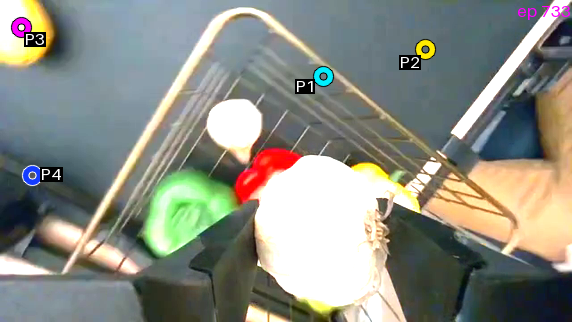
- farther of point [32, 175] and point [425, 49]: Point [425, 49]
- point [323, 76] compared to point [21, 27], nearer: Point [21, 27]
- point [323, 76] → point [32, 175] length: 0.278 m
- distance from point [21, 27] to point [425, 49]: 0.353 m
